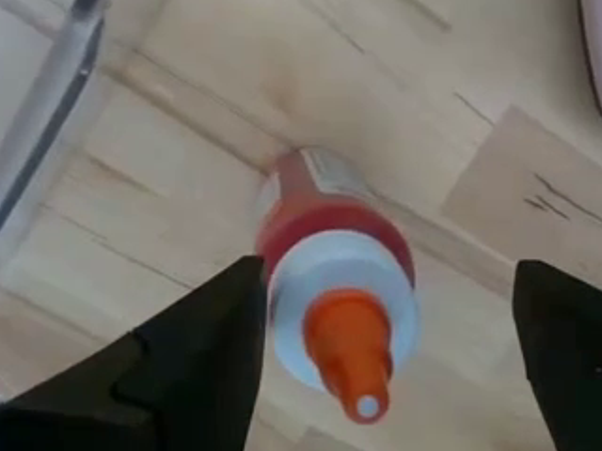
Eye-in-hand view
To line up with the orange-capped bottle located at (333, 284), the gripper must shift left.
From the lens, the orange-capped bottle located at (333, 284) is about 107 mm away.
